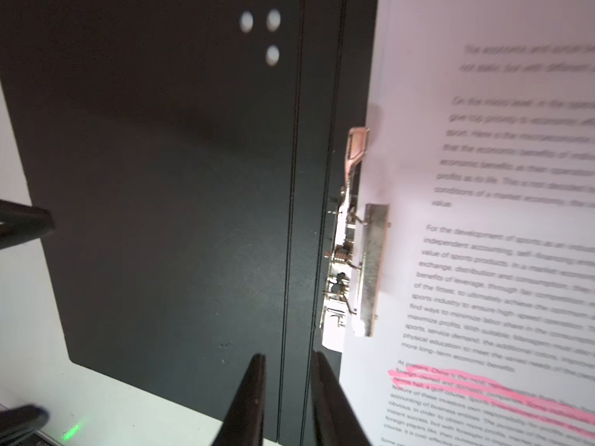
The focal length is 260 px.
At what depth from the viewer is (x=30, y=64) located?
0.569 ft

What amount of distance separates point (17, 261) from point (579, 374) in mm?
432

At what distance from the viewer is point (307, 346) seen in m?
0.185

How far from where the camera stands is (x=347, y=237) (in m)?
0.153

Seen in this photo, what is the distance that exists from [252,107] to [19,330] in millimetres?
364

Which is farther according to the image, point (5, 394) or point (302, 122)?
point (5, 394)

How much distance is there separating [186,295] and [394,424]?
169 mm

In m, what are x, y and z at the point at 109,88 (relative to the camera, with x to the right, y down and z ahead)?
(-0.122, -0.081, 0.163)

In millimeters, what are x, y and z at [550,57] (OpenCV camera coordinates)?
(101, -62, 109)

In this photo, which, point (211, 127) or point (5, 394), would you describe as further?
point (5, 394)

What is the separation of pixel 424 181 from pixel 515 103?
4.5cm

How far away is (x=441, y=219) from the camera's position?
5.43 inches

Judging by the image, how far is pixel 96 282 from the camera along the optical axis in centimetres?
22.4

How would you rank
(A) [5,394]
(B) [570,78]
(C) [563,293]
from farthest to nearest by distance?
(A) [5,394] → (C) [563,293] → (B) [570,78]

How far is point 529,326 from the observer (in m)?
0.144

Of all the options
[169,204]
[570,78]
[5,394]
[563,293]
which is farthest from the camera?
[5,394]

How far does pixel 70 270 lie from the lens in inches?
9.01

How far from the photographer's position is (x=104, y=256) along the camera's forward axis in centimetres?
21.1

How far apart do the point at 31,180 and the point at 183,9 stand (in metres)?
0.188

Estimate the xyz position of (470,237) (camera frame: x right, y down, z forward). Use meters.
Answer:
(0.087, 0.007, 0.137)

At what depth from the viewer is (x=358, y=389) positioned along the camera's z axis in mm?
185

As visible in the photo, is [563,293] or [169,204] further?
[169,204]

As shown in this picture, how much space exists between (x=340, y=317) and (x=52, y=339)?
0.308 m
